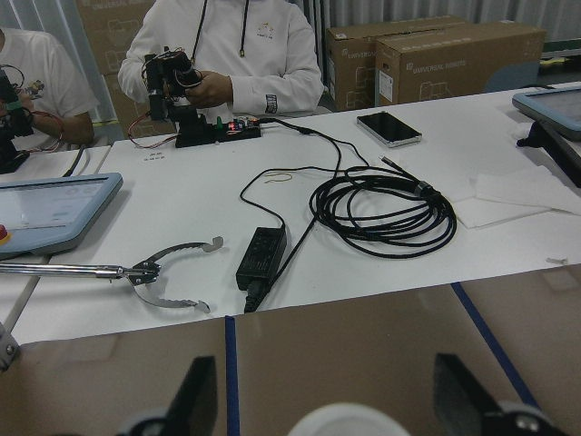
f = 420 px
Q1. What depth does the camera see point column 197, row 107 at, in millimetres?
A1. 1111

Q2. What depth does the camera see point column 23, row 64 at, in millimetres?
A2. 1171

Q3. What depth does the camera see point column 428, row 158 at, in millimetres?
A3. 810

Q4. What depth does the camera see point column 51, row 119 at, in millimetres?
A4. 1122

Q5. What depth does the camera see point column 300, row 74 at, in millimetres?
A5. 1273

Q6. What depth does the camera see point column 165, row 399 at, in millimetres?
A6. 364

